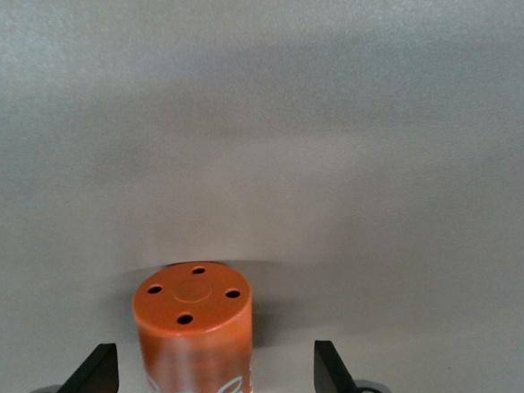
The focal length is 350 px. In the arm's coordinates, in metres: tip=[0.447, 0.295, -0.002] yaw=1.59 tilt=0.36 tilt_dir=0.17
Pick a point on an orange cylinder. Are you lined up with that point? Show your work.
Orange cylinder: pixel (193, 306)
Spot straight below the gripper: (217, 351)
Gap right in the image ≈ -0.006 m
Gap up in the image ≈ 0.046 m
Image right, in the arm's axes = (cos(yaw), sin(yaw)) = (cos(1.59), sin(1.59)) = (-0.019, 1.000)
Image up, in the arm's axes = (-sin(yaw), cos(yaw)) = (-1.000, -0.019)
Move = gap right × image right + gap up × image up = -0.006 × (-0.019, 1.000) + 0.046 × (-1.000, -0.019) = (-0.046, -0.007) m
Goal = tip + move = (0.447, 0.295) + (-0.046, -0.007) = (0.401, 0.288) m
Distance to move = √((-0.046)² + (-0.007)²) = 0.047 m
Lined up (within 0.02 m)? 0.047 ≥ 0.02, so no
